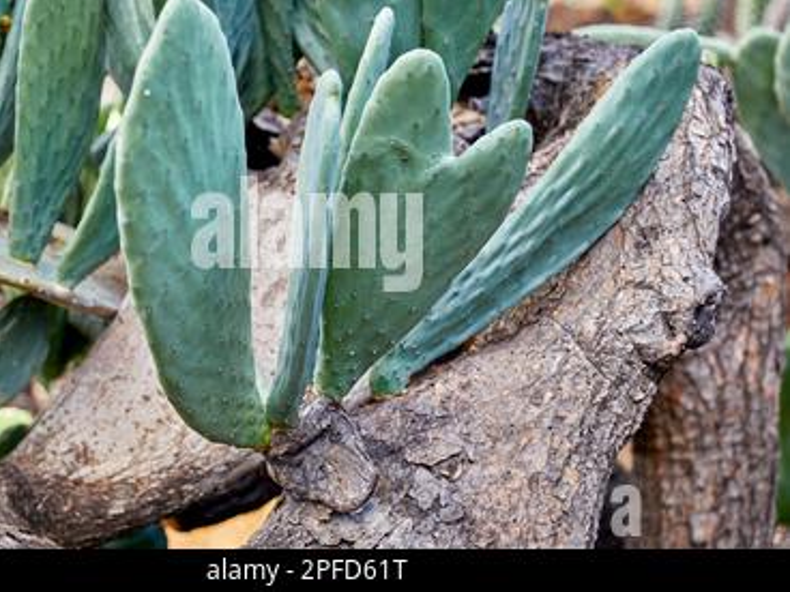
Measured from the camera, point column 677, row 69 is 153.0 centimeters away.
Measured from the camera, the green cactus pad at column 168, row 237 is 128.4 centimeters away.
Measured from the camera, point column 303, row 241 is 131.6 centimeters away.
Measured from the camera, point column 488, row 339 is 161.8 centimeters away.
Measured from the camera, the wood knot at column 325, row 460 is 145.3 centimeters away.
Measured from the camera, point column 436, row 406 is 152.6 centimeters away.
